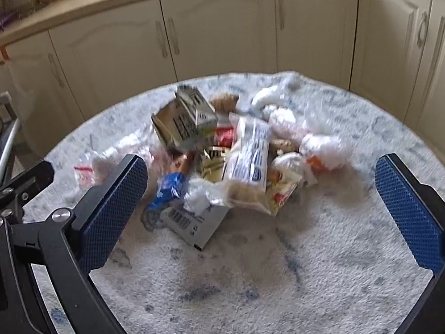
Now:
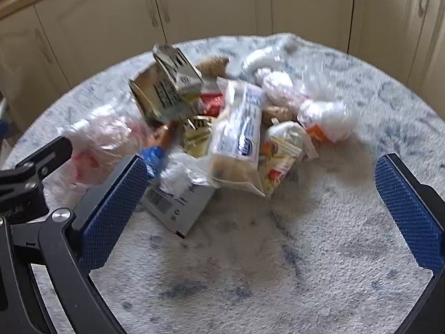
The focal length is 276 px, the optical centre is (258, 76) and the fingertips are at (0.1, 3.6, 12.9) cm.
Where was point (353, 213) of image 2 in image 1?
[346, 229]
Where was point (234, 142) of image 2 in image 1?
[246, 169]
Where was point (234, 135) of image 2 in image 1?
[245, 164]
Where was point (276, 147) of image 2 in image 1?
[281, 174]
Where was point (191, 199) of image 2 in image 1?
[208, 217]
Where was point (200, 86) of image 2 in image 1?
[215, 122]
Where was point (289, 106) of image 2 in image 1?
[292, 140]
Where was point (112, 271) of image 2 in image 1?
[136, 279]
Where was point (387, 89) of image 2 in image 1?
[380, 123]
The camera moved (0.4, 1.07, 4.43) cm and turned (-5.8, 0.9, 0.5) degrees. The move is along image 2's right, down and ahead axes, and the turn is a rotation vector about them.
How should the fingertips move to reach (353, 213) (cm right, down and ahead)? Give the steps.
In image 1: (346, 229)
Lens distortion: too large to triangulate
Depth by eye ≈ 20.0 cm
Right of the camera ≈ 7.9 cm
Down from the camera ≈ 11.4 cm
Offset = (right, down, depth) - fingertips = (7.9, 11.4, 20.0) - (0.1, 3.6, 12.9) = (7.8, 7.8, 7.1) cm
Would closing now pinch that exact spot? no
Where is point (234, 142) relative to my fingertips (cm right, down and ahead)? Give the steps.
In image 1: (246, 169)
Lens distortion: small
Without the rotation = (246, 169) rotated by (5.8, -0.9, -0.5) degrees = (243, 139)
Disparity in x = 243 - 234 = 9 px, too small to triangulate
Depth by eye ≈ 20.9 cm
Right of the camera = (x - centre x) * depth / focal length = (234 - 258) * 20.9 / 276 = -1.8 cm
Down from the camera = (y - centre y) * depth / focal length = (142 - 76) * 20.9 / 276 = 5.0 cm
Offset = (right, down, depth) - fingertips = (-1.8, 5.0, 20.9) - (0.1, 3.6, 12.9) = (-1.9, 1.4, 8.0) cm
Would closing now pinch that exact spot? no
